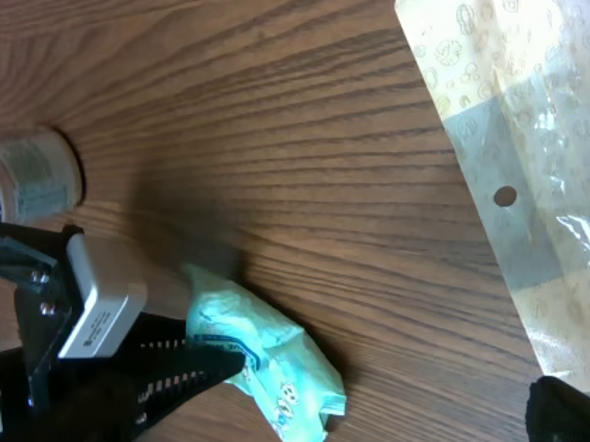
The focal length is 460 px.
Pushing the jar seen at column 3, row 180 rightward: does that bring it nearer the image centre?
=> yes
If someone accidentally deleted half the image and the jar seen at column 3, row 180 survived, which half went, right or left?
=> right
